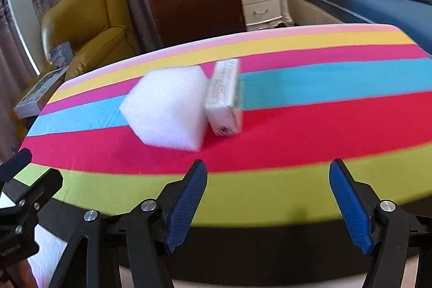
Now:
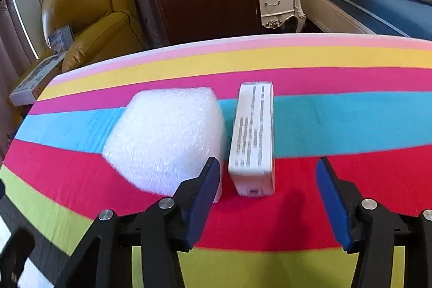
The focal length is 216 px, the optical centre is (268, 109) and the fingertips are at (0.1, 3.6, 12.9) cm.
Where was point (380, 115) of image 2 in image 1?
[330, 79]
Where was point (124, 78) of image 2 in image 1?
[126, 75]
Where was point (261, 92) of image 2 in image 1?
[230, 64]
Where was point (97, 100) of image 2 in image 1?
[104, 93]
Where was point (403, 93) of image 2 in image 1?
[357, 64]
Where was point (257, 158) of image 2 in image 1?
[223, 100]
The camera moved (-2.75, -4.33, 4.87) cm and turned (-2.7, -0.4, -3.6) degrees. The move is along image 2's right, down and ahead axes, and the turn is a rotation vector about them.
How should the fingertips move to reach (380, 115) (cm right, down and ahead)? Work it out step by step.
Same point in image 1: (330, 79)
Lens distortion: too large to triangulate
Estimated depth ≈ 17.2 cm
Right of the camera ≈ 9.9 cm
Down from the camera ≈ 0.5 cm
Offset = (right, down, depth) - fingertips = (9.9, 0.5, 17.2) - (0.1, 3.6, 12.9) = (9.8, -3.1, 4.3) cm
Between the fingers? no
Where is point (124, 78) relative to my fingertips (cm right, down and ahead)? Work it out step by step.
Same point in image 1: (126, 75)
Lens distortion: too large to triangulate
Estimated depth ≈ 25.2 cm
Right of the camera ≈ -20.2 cm
Down from the camera ≈ -4.4 cm
Offset = (right, down, depth) - fingertips = (-20.2, -4.4, 25.2) - (0.1, 3.6, 12.9) = (-20.3, -8.0, 12.3) cm
Between the fingers? no
